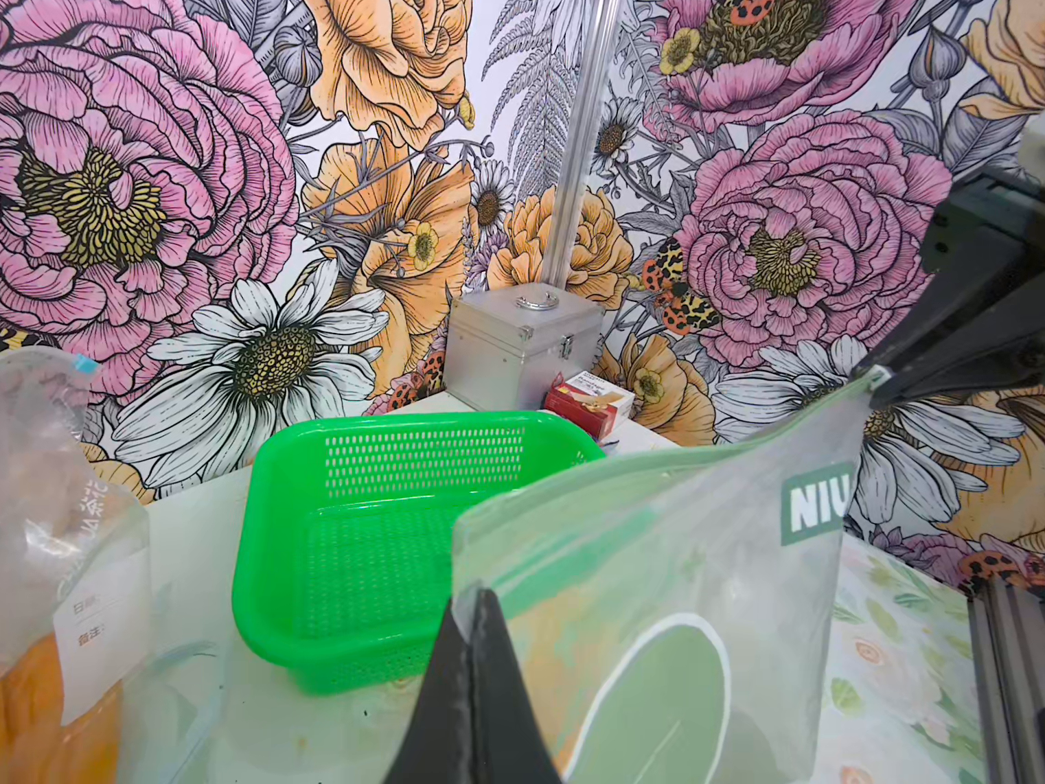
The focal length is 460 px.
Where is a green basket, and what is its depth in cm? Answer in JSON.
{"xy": [360, 493], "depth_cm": 54.3}
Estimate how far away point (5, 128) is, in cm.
34.0
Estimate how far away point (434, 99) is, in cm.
61.3
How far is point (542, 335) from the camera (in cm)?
72.6
